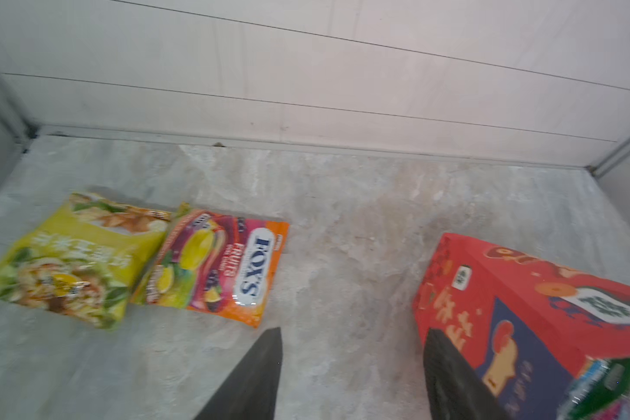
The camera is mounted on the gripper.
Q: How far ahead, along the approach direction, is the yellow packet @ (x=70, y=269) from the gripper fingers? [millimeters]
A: Approximately 173 millimeters
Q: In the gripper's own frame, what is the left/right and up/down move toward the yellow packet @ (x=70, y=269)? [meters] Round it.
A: Left 0.31 meters, then down 0.14 meters
